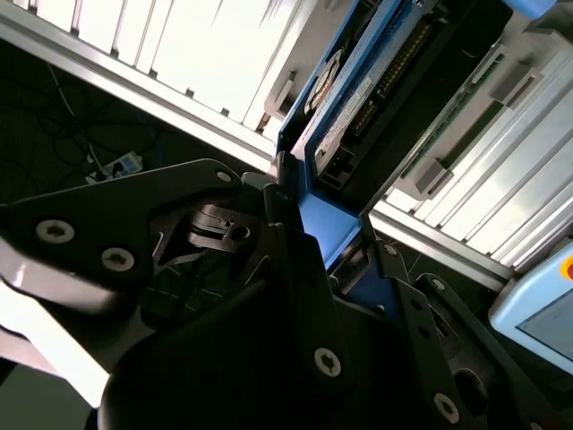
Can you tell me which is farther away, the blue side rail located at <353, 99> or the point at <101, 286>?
The blue side rail located at <353, 99>

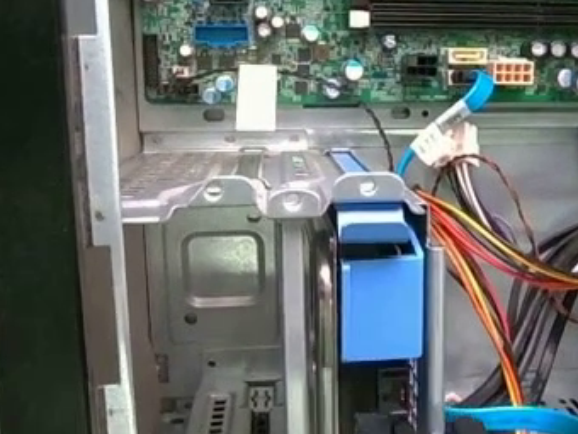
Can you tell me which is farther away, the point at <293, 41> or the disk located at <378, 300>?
The point at <293, 41>

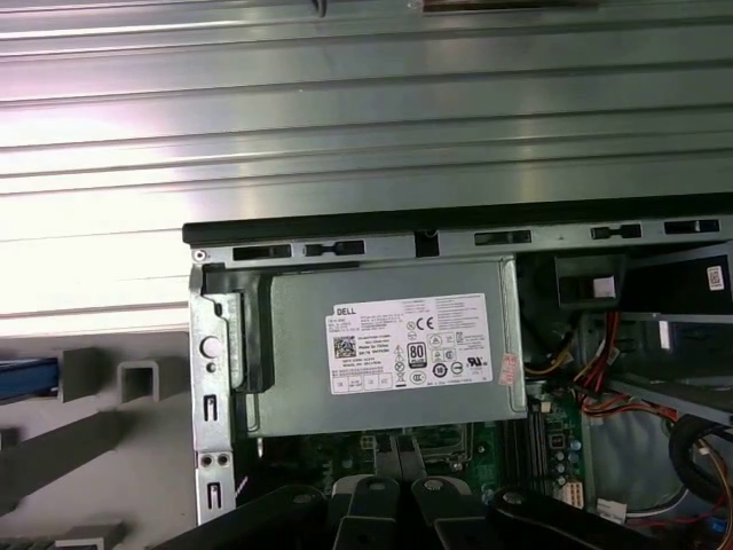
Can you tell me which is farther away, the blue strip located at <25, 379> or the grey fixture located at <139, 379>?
The grey fixture

